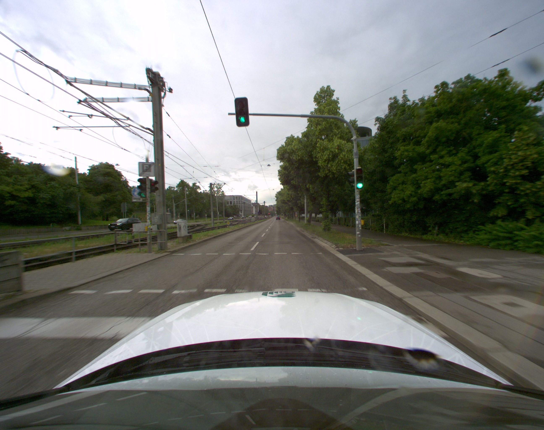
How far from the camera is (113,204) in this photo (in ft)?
142

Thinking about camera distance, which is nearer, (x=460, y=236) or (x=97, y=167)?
(x=460, y=236)

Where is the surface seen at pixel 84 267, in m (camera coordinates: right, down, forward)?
(-5.85, 1.61, 6.21)

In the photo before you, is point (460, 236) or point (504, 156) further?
point (460, 236)

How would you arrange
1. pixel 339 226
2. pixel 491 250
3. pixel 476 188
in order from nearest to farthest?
pixel 491 250 < pixel 476 188 < pixel 339 226

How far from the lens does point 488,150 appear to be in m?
8.22

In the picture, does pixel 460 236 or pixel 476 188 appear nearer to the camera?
pixel 476 188

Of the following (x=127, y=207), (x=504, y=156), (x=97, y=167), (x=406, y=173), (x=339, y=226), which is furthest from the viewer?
(x=97, y=167)

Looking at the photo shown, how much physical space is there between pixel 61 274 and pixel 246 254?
5.26 metres

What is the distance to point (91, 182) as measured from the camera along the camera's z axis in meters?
42.4

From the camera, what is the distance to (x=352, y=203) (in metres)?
24.5

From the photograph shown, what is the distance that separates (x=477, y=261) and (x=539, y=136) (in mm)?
7018

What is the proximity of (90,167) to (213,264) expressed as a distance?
2502 inches

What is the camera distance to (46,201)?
2449 centimetres

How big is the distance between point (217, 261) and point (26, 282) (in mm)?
4144

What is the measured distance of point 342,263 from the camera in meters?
6.45

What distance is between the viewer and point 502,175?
24.9 ft

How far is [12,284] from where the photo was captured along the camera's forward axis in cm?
381

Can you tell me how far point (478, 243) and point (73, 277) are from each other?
13.7 meters

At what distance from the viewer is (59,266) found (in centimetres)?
623

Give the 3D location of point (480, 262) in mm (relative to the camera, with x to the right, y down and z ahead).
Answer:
(5538, 1291, 5508)

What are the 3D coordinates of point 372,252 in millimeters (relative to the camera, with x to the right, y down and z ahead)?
(3553, 1420, 7509)

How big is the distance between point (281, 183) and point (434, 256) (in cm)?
1275
